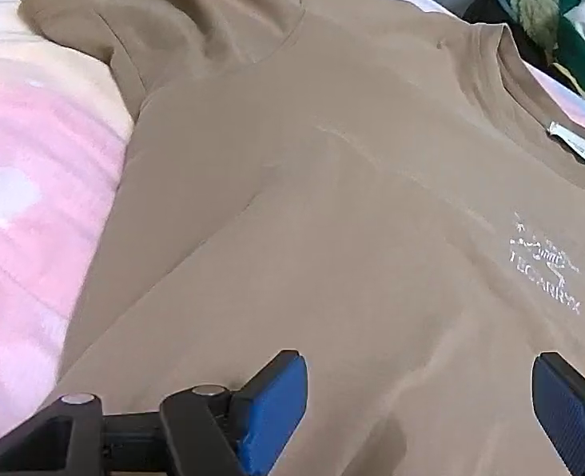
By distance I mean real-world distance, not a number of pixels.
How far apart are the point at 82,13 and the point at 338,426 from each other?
240mm

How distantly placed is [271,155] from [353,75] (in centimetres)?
11.1

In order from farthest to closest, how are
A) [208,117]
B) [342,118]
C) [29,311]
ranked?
[342,118] > [208,117] > [29,311]

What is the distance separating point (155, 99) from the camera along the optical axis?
0.883ft

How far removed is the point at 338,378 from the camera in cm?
22.7

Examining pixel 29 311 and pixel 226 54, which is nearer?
pixel 29 311

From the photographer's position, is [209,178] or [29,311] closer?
[29,311]

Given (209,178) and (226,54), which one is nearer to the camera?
(209,178)

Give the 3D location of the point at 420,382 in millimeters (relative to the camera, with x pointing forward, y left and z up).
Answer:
(245, -53, -62)

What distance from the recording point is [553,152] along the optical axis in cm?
45.5

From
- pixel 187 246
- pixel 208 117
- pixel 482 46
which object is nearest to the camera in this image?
pixel 187 246

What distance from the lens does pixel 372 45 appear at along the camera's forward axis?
39.7 cm

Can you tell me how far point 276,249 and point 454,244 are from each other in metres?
0.115

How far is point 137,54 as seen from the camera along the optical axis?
0.938 ft

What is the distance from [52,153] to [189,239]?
0.236 feet

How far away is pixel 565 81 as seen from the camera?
1.151 m

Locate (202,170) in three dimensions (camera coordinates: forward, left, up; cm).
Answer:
(25.5, 3.9, 2.9)

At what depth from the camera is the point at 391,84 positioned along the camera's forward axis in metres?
0.381

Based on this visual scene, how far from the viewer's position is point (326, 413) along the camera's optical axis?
0.215 metres

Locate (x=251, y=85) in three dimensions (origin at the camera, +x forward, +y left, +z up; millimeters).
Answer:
(303, 23, 78)

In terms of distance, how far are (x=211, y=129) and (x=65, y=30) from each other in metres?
0.102

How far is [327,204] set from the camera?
0.284m

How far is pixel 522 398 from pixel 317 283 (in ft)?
0.370
